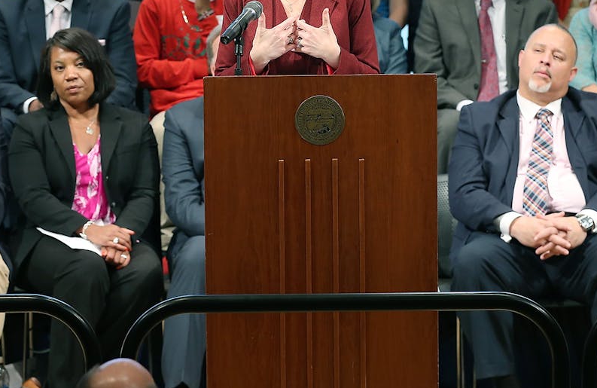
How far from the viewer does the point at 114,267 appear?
995cm

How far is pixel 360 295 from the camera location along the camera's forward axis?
19.7ft

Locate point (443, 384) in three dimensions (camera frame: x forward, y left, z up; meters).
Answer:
(10.27, -0.54, -0.71)

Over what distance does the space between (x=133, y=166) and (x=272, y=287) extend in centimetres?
385

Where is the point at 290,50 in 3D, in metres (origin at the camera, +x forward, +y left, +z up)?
(6.96, 0.02, 0.36)

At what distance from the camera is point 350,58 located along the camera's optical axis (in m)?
7.11

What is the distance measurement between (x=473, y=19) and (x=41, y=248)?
2.65 m

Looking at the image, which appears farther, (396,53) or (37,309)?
(396,53)

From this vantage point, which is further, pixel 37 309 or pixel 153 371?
pixel 153 371

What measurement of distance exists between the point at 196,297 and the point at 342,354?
0.83 metres

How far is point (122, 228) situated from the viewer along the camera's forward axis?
10077 mm

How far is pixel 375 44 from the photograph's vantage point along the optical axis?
7.35 meters

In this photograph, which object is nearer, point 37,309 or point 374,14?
point 37,309

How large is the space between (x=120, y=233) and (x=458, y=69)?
7.64ft

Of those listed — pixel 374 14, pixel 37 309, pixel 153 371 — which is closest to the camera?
pixel 37 309

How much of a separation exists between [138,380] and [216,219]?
1960mm

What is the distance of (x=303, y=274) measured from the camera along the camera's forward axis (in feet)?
21.8

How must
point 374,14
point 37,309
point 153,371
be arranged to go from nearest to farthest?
point 37,309, point 153,371, point 374,14

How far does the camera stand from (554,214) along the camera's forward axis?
990 centimetres

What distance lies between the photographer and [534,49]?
10.2 meters

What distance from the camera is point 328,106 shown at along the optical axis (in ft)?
21.5

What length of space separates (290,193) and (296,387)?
47 cm

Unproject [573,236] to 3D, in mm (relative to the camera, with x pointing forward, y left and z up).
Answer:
(9650, -959, -147)
